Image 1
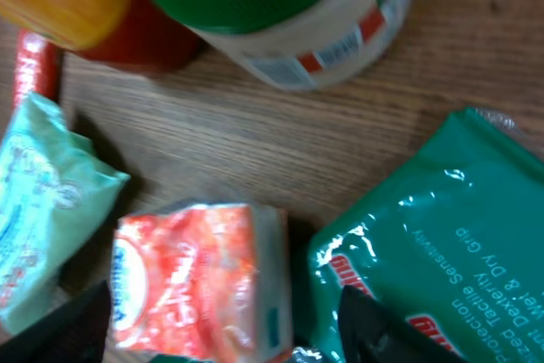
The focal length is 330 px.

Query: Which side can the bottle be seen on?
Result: left
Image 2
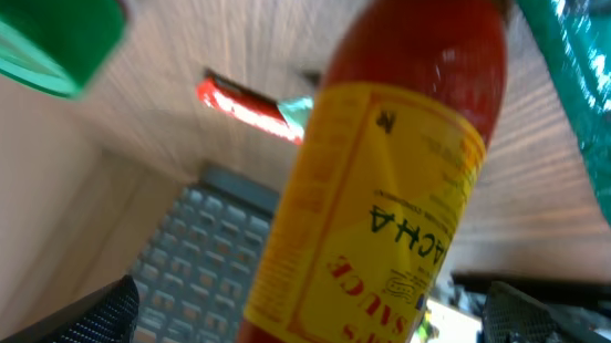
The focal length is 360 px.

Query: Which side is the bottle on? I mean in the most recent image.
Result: right
